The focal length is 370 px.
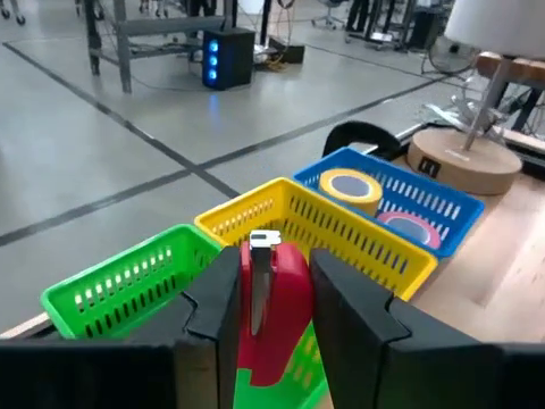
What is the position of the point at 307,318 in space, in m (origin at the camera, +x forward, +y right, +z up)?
(0.100, 0.009, -0.031)

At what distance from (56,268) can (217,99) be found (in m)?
2.31

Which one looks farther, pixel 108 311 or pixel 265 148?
pixel 265 148

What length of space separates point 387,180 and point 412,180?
0.085ft

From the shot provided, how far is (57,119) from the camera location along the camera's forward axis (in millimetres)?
2564

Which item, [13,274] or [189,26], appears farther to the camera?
[189,26]

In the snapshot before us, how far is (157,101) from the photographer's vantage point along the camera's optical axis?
312.3 centimetres

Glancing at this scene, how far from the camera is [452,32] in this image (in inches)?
17.93

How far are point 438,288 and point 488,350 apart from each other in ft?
1.10

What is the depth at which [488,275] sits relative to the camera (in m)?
0.37

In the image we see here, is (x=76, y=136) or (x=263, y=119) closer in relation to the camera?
(x=76, y=136)

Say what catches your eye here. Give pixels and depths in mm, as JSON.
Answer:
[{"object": "red stapler", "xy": [270, 298], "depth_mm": 97}]

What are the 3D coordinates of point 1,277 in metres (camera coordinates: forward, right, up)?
(1.318, -1.043, -0.282)

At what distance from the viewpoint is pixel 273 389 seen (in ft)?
0.78

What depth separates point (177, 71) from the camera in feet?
12.91

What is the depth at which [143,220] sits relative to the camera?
5.693 feet

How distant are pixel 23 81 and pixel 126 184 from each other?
210.6 centimetres

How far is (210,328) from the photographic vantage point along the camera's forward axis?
0.202ft
